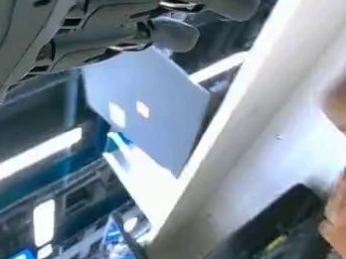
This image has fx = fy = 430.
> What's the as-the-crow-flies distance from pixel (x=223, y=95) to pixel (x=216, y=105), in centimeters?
2.0 cm.
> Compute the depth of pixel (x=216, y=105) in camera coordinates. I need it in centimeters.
57.2 cm.
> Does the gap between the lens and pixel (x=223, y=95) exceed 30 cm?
Yep.
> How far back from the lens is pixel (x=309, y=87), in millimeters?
634 mm.
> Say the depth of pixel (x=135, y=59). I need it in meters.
0.634 m.
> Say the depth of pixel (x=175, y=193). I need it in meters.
0.780 m.
